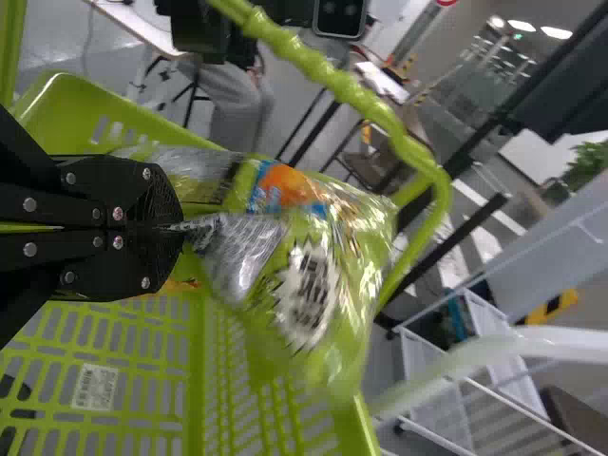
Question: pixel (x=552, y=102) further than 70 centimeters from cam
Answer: Yep

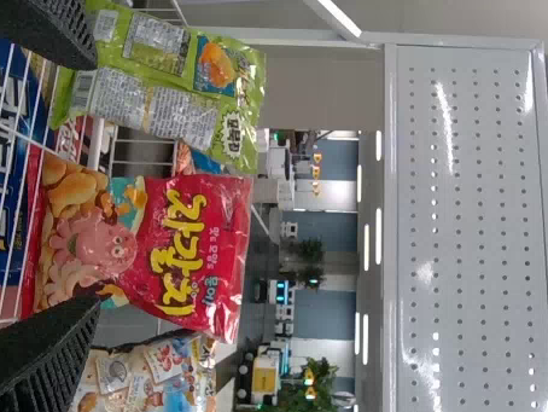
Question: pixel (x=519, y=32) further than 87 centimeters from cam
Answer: Yep

